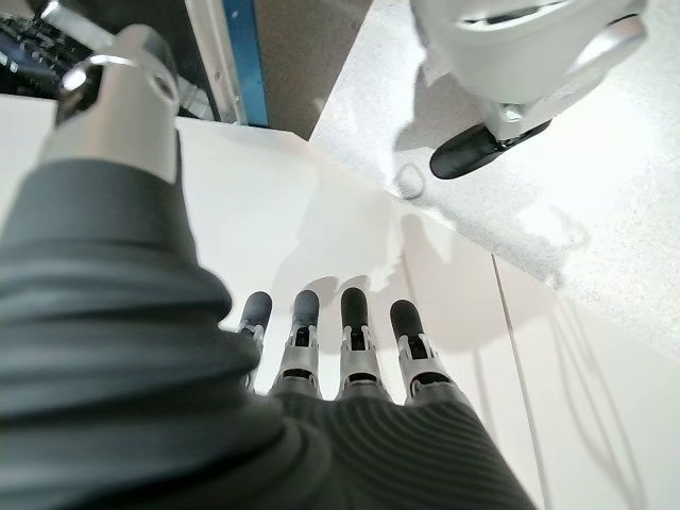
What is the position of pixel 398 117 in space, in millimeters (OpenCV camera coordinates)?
(136, -201, 567)

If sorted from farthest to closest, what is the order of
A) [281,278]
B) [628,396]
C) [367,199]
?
1. [367,199]
2. [628,396]
3. [281,278]

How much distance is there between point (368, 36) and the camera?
1.819 feet

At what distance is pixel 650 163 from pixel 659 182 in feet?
0.101

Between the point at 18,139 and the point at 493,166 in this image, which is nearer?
the point at 18,139

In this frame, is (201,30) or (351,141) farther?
(351,141)

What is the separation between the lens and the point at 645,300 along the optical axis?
20.90 inches

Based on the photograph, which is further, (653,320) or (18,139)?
(653,320)

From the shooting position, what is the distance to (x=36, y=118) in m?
0.230

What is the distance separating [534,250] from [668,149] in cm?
21.6

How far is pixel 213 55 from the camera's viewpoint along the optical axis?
36.0cm

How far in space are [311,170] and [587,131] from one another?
422mm

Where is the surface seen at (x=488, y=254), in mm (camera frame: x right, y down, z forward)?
(234, 25, 465)

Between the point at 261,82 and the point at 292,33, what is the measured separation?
226mm

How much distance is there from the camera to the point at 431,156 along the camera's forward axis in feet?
1.796

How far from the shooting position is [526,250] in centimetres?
56.6

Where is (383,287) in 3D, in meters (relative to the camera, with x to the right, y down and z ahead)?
(0.049, 0.039, 0.250)

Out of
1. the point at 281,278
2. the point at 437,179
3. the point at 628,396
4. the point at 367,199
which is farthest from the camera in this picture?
the point at 437,179

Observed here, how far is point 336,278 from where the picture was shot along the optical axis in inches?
9.03

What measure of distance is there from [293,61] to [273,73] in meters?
0.044

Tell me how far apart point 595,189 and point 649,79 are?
0.524 feet

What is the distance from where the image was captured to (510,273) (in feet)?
1.433

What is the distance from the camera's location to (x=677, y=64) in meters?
0.459
